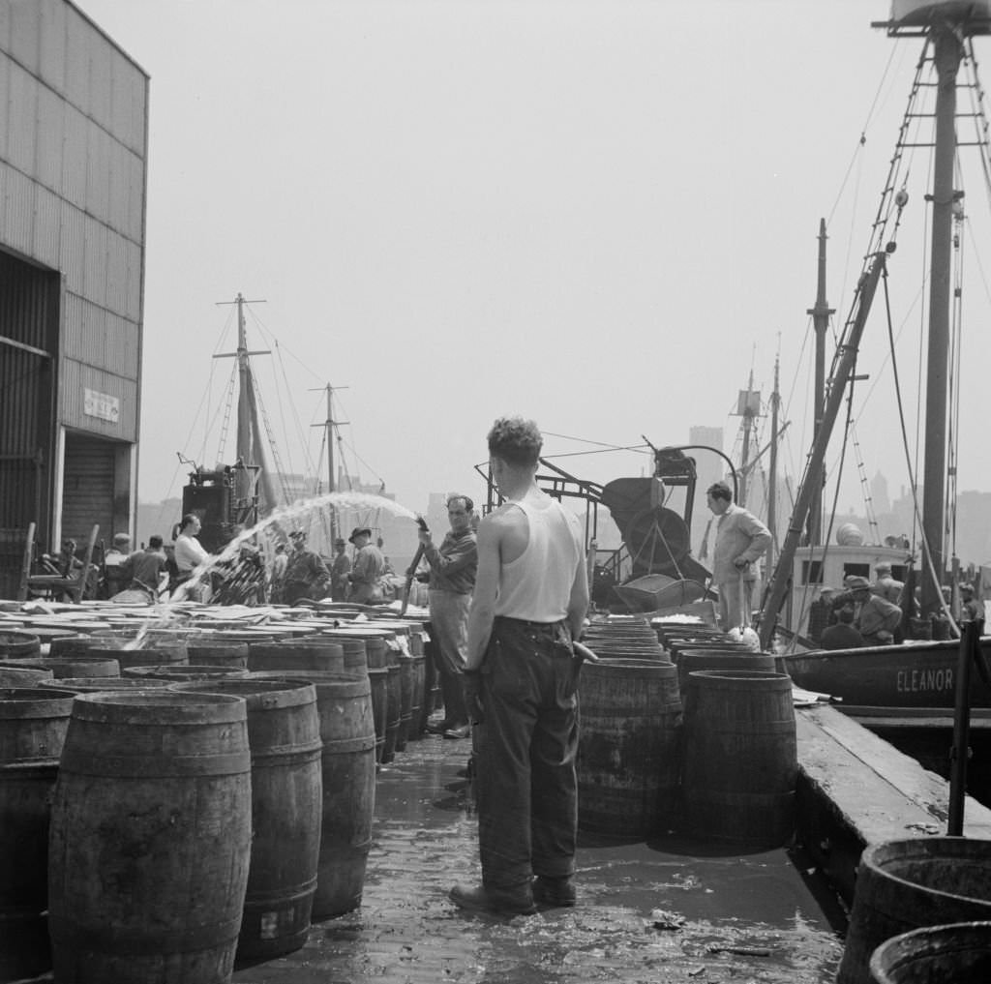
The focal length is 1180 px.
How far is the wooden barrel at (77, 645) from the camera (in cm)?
634.4
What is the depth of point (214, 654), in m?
6.215
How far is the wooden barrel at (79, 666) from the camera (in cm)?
506.2
